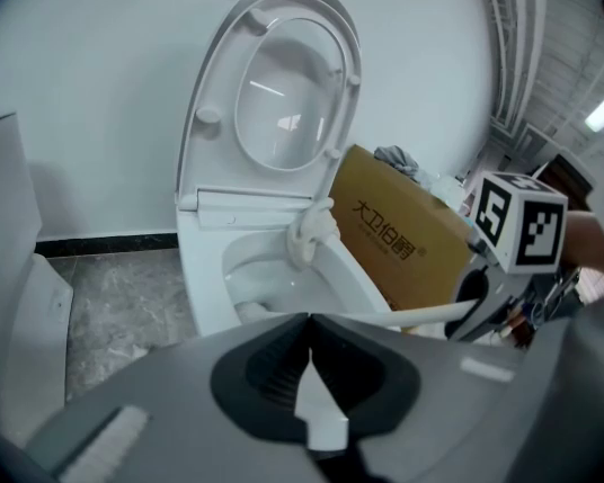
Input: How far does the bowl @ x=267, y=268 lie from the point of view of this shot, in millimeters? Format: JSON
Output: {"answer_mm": 468}
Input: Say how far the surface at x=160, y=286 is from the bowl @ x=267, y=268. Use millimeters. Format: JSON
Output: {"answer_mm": 474}
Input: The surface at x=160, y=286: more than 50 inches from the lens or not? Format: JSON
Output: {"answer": false}
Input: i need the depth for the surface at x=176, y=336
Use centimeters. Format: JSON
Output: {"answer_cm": 46.5}
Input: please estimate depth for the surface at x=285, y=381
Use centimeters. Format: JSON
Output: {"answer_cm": 8.3}
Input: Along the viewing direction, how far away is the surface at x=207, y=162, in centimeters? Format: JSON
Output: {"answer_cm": 27.5}
